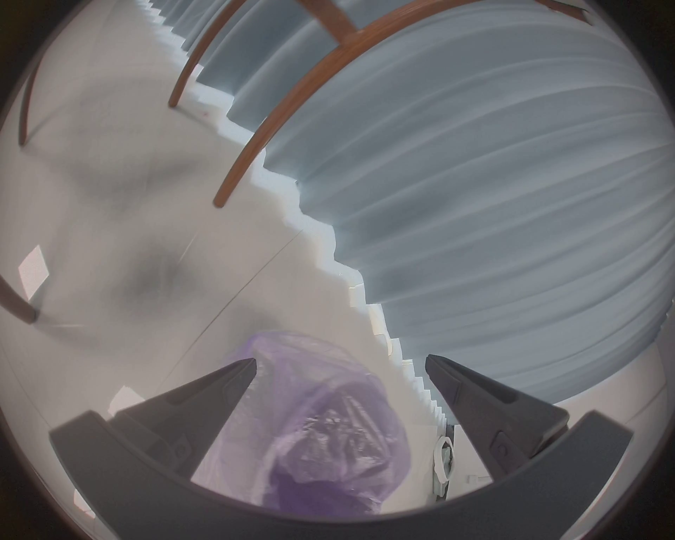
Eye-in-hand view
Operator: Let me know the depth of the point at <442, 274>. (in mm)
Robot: around 541 millimetres
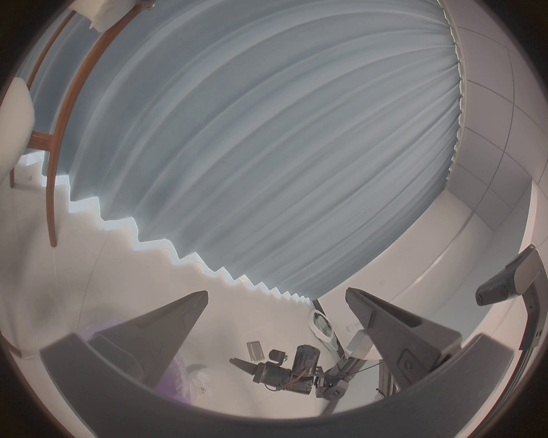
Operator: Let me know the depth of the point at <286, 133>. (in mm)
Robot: around 541 millimetres
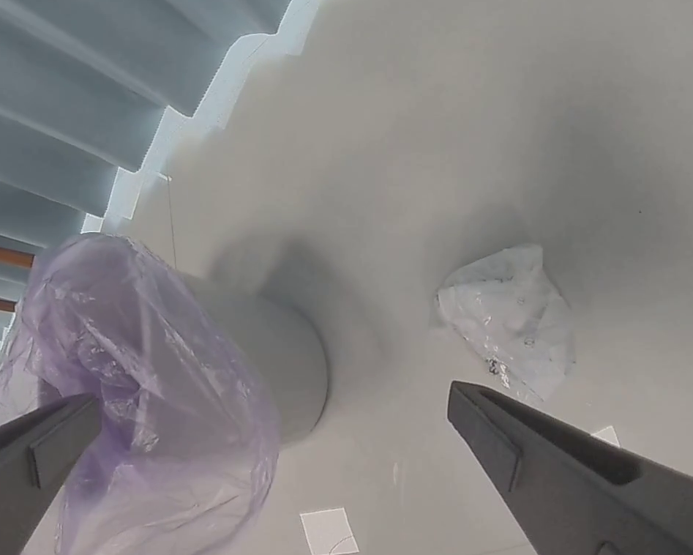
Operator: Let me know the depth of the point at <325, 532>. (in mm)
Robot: around 387 millimetres
